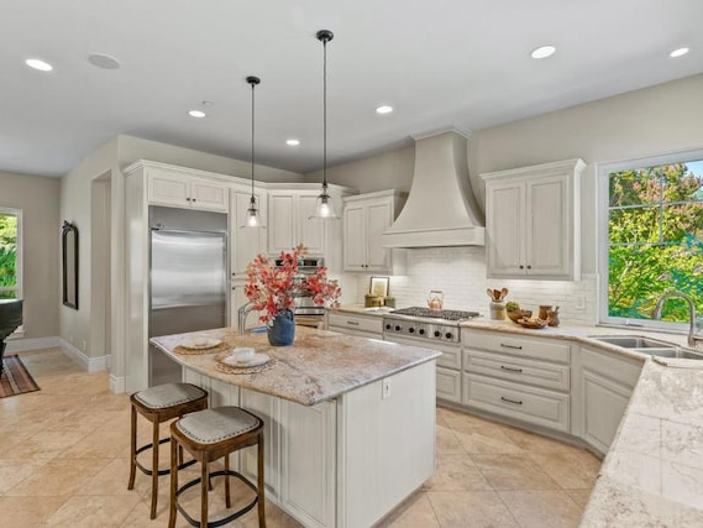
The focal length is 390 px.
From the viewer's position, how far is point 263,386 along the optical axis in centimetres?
178

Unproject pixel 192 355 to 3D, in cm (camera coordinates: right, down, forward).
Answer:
(-96, 55, 233)

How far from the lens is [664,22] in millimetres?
2450

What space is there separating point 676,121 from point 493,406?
2.77 m

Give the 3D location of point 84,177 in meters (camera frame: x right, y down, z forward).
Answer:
(-3.71, -1.20, 5.38)

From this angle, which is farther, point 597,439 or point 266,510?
point 597,439

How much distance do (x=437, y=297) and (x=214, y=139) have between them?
316 cm

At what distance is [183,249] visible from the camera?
165 inches

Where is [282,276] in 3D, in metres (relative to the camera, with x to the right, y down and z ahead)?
(-0.43, 0.08, 2.45)

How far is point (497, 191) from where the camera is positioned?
12.7 ft

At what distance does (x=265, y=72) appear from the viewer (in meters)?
3.00

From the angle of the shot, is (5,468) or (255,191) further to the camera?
(255,191)

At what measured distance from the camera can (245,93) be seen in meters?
3.36

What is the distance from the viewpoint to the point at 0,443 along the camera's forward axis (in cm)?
312

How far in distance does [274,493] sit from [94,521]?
40.5 inches

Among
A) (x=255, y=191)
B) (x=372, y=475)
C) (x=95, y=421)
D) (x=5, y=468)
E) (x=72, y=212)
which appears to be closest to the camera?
(x=372, y=475)

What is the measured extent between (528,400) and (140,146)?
476cm

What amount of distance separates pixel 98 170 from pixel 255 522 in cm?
461

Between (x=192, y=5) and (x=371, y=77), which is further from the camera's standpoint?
(x=371, y=77)

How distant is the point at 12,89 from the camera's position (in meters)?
3.24

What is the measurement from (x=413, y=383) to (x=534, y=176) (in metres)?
2.41

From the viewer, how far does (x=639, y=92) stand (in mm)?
3353

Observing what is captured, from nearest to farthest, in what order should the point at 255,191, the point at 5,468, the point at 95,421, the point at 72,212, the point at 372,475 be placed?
the point at 372,475 < the point at 5,468 < the point at 95,421 < the point at 255,191 < the point at 72,212
